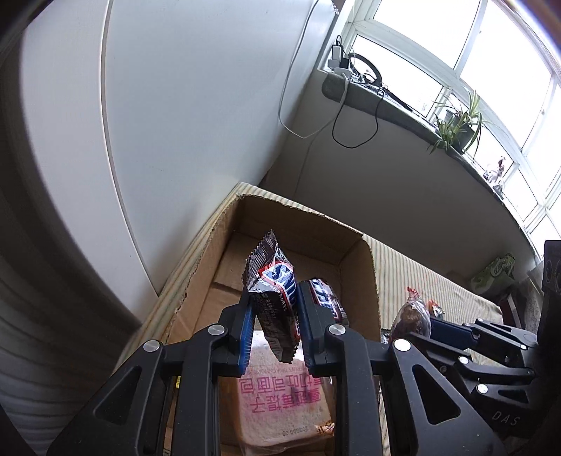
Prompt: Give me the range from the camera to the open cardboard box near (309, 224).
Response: 0.253 m.

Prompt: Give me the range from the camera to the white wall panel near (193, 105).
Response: 0.130 m.

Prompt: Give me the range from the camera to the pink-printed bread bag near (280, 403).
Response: 0.124 m.

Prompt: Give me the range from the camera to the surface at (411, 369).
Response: 0.050 m.

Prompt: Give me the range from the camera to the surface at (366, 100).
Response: 0.498 m.

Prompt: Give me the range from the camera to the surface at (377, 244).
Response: 0.344 m.

